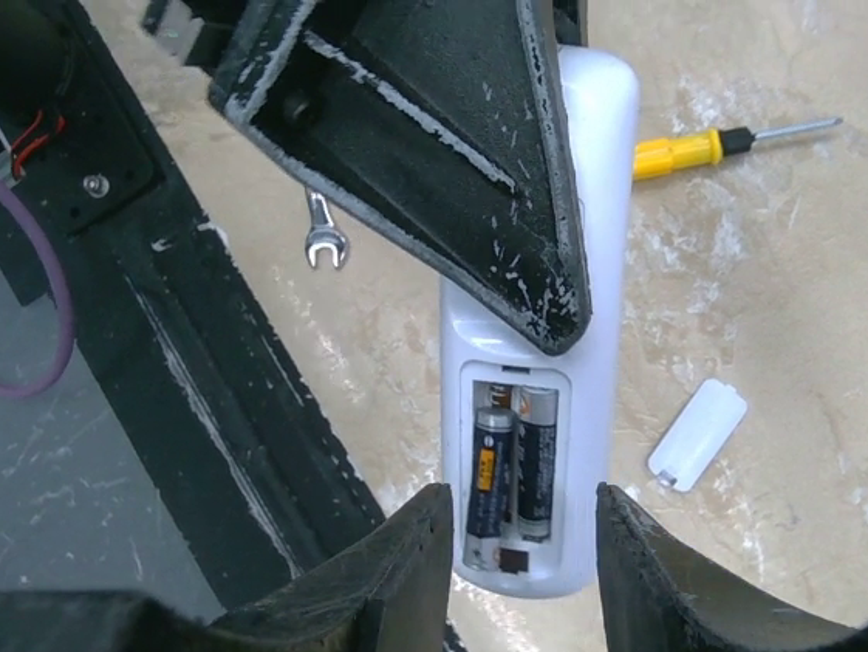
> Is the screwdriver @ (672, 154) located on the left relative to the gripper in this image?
No
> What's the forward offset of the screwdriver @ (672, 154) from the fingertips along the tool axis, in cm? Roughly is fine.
Roughly 24 cm.
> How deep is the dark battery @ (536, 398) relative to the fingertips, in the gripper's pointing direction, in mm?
Around 25 mm to go.
